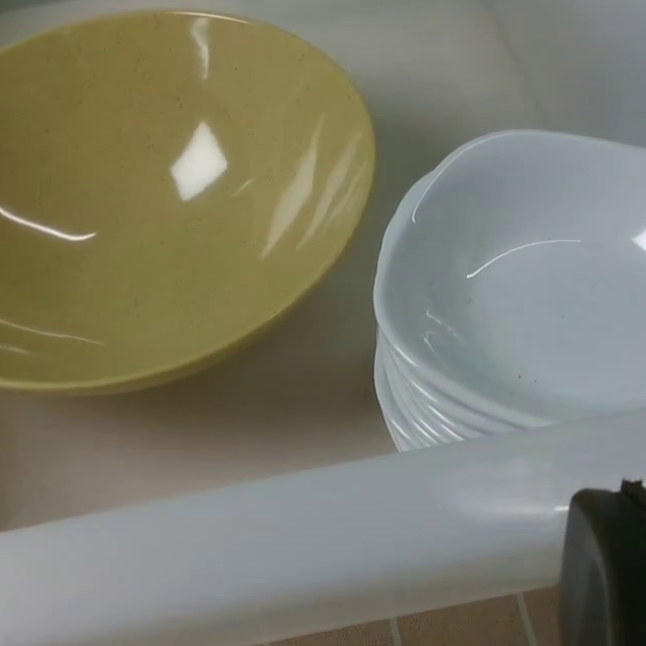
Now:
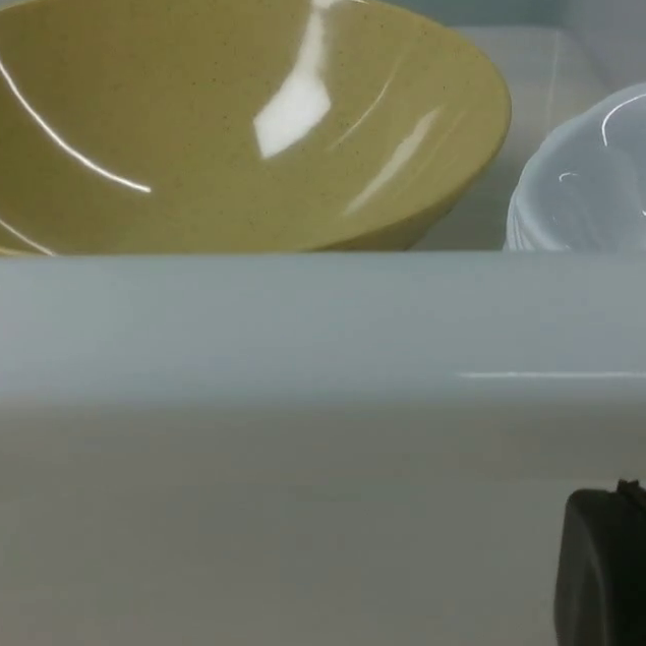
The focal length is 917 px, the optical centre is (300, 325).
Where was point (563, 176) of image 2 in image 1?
[410, 251]
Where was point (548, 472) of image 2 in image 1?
[373, 600]
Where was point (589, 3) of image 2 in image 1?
out of view
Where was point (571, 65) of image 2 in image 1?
out of view
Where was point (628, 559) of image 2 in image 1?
on the gripper
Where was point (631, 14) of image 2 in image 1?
out of view
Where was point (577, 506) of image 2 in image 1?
on the gripper
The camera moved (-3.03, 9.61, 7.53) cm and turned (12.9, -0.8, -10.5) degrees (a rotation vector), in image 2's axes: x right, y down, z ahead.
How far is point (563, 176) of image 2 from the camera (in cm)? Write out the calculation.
In image 1: (410, 251)
Lens distortion: small
With the camera's turn undone = (410, 251) rotated by (-12.9, 0.8, 10.5) degrees = (417, 480)
Parallax in y = 480 - 176 = 304 px
Pixels from centre = 480 - 325 = 155 px
Depth = (focal length × move down - pixels from centre × move ahead) / parallax = (917 × 9.61 - 155 × 7.53) / 304 = (8812.37 - 1167.15) / 304 = 7645.22 / 304 = 25.1 cm
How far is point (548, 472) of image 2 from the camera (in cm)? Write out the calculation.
In image 1: (373, 600)
Lens distortion: small
With the camera's turn undone = (373, 600) rotated by (-12.9, 0.8, 10.5) degrees = (317, 856)
Parallax in y = 856 - 472 = 384 px
Pixels from centre = 856 - 325 = 531 px
Depth = (focal length × move down - pixels from centre × move ahead) / parallax = (917 × 9.61 - 531 × 7.53) / 384 = (8812.37 - 3998.43) / 384 = 4813.94 / 384 = 12.5 cm
